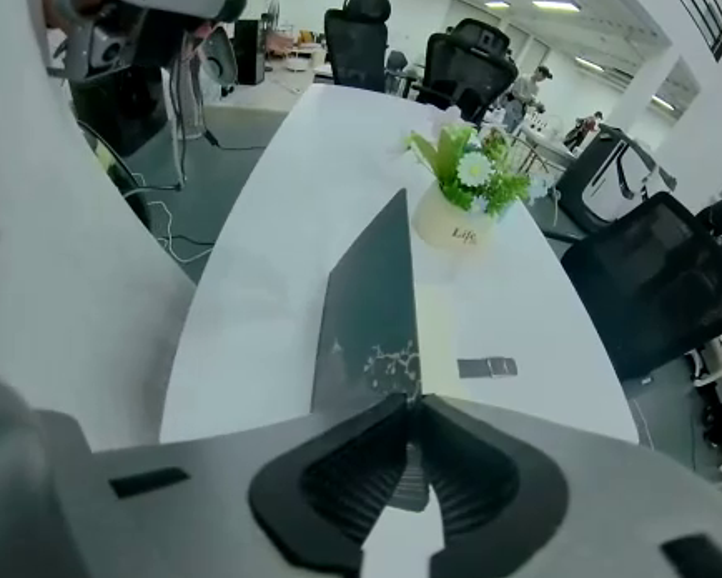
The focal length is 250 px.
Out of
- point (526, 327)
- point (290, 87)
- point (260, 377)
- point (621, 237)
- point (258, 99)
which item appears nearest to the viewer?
point (260, 377)

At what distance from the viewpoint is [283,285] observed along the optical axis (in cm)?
29.4

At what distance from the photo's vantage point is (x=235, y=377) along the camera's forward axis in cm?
23.1

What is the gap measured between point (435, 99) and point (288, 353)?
1603 millimetres

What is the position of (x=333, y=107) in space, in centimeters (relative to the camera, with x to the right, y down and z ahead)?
(-10.1, -53.1, 64.2)

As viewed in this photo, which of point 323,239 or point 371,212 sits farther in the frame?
point 371,212

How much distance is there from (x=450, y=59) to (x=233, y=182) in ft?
4.955

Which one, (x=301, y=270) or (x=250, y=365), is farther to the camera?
(x=301, y=270)

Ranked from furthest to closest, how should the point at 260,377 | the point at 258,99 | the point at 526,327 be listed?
the point at 258,99 → the point at 526,327 → the point at 260,377

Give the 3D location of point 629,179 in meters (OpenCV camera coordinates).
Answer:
(2.584, -1.067, 1.431)

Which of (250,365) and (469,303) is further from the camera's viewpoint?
(469,303)

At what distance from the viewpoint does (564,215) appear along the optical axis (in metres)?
2.163

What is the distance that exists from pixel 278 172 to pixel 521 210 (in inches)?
21.12

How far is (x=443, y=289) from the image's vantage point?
0.325 meters

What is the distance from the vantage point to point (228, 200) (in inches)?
56.16

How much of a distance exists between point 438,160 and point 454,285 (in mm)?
179

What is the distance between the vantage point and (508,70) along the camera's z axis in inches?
35.53

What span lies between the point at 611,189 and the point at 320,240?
117.35 inches

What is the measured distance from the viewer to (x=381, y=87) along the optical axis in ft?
3.780

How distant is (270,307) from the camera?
10.91 inches

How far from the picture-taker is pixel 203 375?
0.743 ft

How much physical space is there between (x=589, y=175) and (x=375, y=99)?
2.557m

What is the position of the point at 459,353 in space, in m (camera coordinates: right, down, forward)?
(0.114, 0.078, 0.274)
